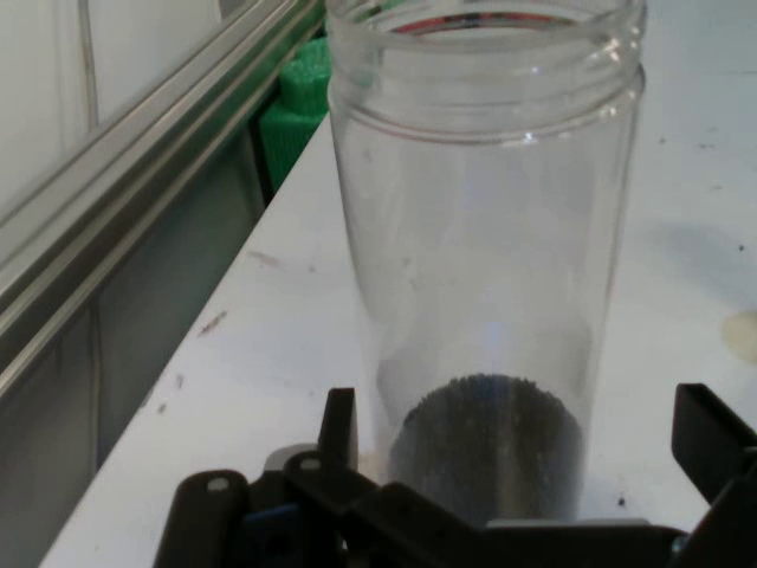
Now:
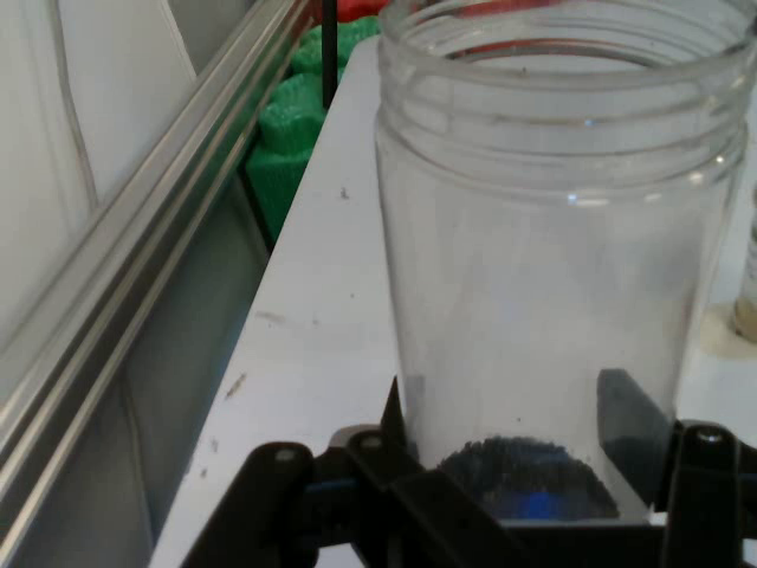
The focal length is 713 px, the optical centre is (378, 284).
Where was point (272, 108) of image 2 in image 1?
[296, 64]
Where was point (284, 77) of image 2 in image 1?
[313, 37]
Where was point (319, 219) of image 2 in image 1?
[331, 169]
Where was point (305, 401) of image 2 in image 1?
[287, 349]
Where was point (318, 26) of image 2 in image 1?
out of view
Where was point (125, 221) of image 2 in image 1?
[123, 145]
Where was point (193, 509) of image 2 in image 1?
[143, 444]
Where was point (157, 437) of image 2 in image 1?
[121, 384]
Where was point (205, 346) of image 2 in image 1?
[187, 300]
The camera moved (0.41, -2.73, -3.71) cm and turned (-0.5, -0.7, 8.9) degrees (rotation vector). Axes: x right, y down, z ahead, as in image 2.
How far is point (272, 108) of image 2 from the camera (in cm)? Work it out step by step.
In image 1: (296, 64)
Lens distortion: small
With the camera's turn undone = (296, 64) rotated by (0.5, 0.7, -8.9) degrees = (271, 72)
Parallax in y = 72 - 108 = -36 px
Pixels from centre = 72 - 284 = -212 px
Depth = (focal length × move down - pixels from centre × move ahead) / parallax = (713 × (-2.73) - (-212) × (-3.71)) / (-36) = (-1946.49 - 786.52) / (-36) = -2733.01 / (-36) = 75.9 cm
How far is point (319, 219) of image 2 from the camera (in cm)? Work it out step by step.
In image 1: (331, 169)
Lens distortion: small
With the camera's turn undone = (331, 169) rotated by (0.5, 0.7, -8.9) degrees = (322, 171)
Parallax in y = 171 - 219 = -48 px
Pixels from centre = 171 - 284 = -113 px
Depth = (focal length × move down - pixels from centre × move ahead) / parallax = (713 × (-2.73) - (-113) × (-3.71)) / (-48) = (-1946.49 - 419.23) / (-48) = -2365.72 / (-48) = 49.3 cm
